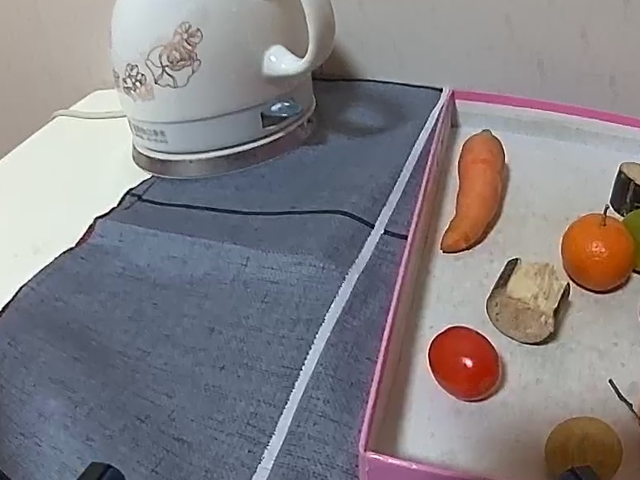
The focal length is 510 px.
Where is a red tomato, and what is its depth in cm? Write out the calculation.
Pixel: (465, 362)
Opposite edges: (436, 335), (493, 391)
Apparent span = √((493 − 436)² + (391 − 335)²) = 80 px
Real span ≈ 3.1 cm
Depth = focal length × real span / apparent span = 510 × 3.1 / 80 = 19.8 cm
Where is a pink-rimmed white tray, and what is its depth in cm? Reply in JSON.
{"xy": [428, 448], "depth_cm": 18.8}
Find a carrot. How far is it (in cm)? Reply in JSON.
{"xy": [483, 152], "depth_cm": 28.4}
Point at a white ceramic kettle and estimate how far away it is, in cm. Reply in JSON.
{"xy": [212, 82], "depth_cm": 29.5}
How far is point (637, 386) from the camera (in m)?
0.196
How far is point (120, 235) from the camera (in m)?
0.285
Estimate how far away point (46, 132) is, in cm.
45.5
